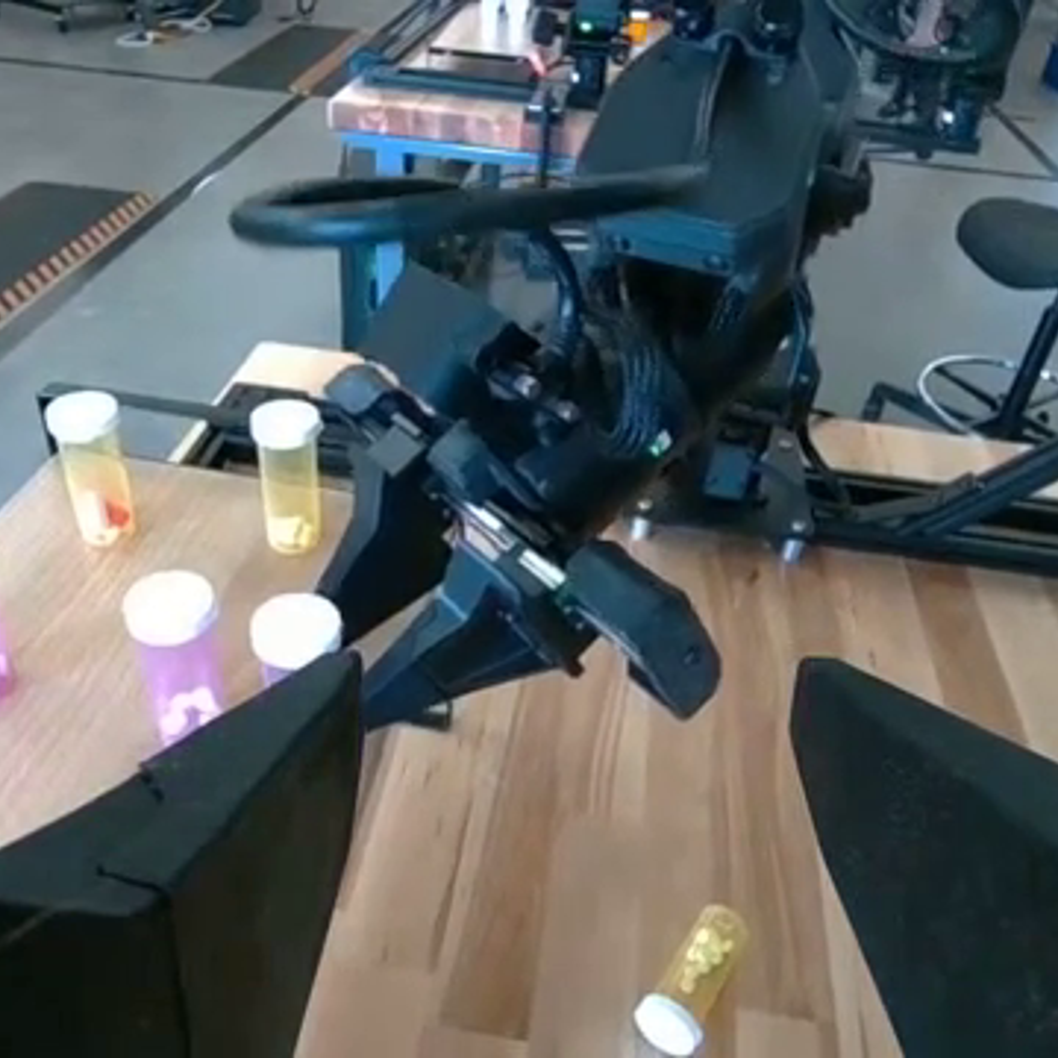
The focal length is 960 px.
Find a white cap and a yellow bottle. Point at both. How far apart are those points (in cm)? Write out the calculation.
White cap: at (168, 606), depth: about 29.0 cm
Yellow bottle: at (671, 1012), depth: about 39.0 cm
Offset across the image: about 24.4 cm
Depth offset = 39.0 - 29.0 = 10.0 cm
Total distance = sqrt(offset across the image^2 + depth offset^2) = sqrt(24.4^2 + 10.0^2) = 26.4 cm
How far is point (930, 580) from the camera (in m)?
0.653
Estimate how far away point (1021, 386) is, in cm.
221.4
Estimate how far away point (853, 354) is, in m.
2.735
